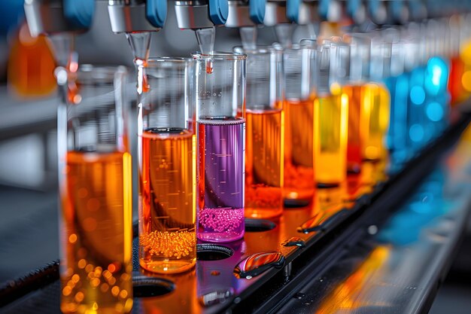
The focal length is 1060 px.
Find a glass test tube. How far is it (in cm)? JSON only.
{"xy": [166, 166], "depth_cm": 36.5}
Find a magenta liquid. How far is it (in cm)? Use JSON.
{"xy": [221, 179], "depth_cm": 40.0}
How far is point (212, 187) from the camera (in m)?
0.40
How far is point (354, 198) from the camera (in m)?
0.47
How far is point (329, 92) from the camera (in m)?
0.49
